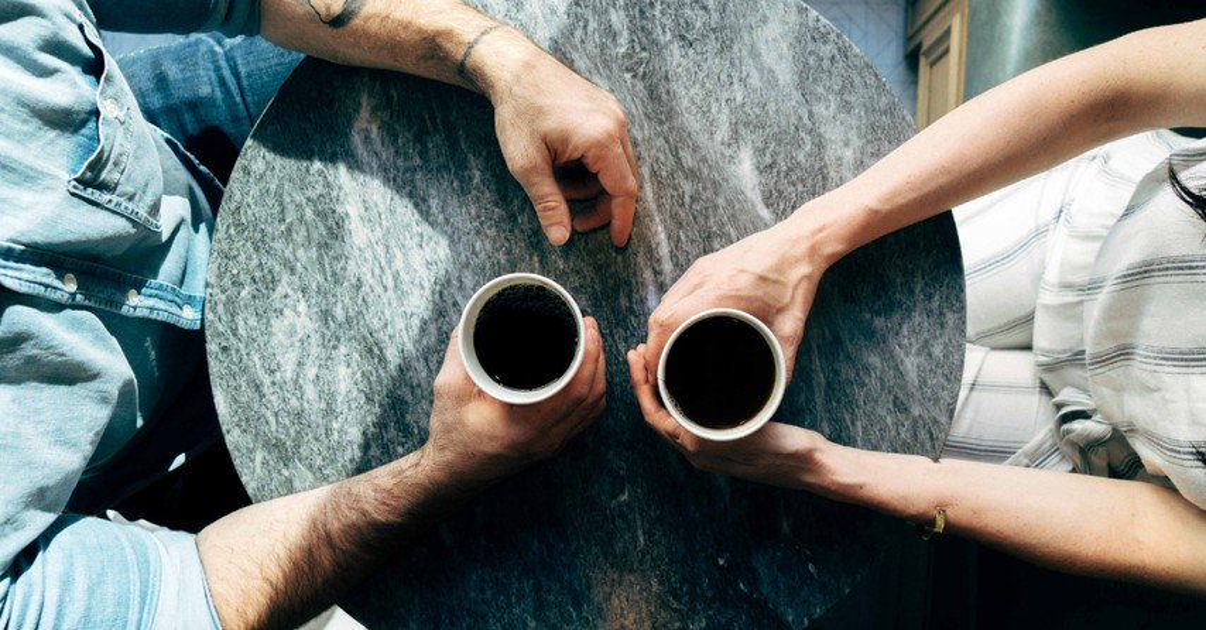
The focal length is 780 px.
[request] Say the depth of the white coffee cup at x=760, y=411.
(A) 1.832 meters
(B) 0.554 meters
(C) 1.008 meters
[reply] B
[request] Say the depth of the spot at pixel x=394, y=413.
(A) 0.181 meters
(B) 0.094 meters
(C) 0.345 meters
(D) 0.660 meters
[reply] D
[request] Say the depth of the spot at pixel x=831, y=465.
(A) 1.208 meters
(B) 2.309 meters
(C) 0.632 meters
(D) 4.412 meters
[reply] C
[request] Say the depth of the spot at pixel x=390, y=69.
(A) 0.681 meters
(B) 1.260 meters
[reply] A
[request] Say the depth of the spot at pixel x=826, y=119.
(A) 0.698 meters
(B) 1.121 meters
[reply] A
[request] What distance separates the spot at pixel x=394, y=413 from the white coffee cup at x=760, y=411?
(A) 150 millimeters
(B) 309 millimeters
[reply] B
